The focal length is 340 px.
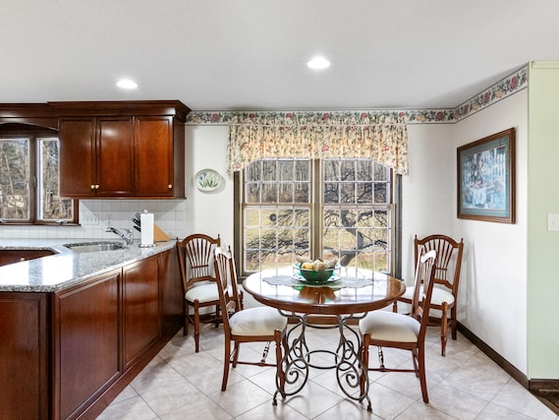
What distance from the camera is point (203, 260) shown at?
12.3ft

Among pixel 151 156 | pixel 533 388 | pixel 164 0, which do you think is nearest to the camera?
pixel 164 0

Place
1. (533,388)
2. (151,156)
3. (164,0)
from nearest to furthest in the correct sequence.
(164,0) < (533,388) < (151,156)

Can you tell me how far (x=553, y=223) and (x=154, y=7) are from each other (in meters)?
2.94

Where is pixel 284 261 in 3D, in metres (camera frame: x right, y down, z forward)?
(0.06, 0.59, 3.90)

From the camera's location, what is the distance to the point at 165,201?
3.88m

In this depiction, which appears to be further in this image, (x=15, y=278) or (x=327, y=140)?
(x=327, y=140)

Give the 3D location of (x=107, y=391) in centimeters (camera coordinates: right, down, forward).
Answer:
(-112, 119, 225)

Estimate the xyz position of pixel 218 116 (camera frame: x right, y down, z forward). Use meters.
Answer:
(-0.68, -1.04, 3.81)

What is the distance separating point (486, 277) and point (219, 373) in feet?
8.11

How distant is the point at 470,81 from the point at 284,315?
2.46m

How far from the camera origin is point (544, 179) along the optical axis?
240 cm

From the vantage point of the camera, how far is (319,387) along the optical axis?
8.01 feet

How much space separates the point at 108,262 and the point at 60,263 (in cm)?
30

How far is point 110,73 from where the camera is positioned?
8.90 feet

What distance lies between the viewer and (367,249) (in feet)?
12.5

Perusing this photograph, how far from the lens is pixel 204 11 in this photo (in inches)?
71.7

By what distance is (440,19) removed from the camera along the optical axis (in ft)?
6.12

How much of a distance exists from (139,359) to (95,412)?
2.02ft

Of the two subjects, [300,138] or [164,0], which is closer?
[164,0]

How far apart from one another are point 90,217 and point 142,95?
158 cm

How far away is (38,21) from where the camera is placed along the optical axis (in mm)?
1951

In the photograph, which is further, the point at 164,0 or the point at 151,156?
the point at 151,156
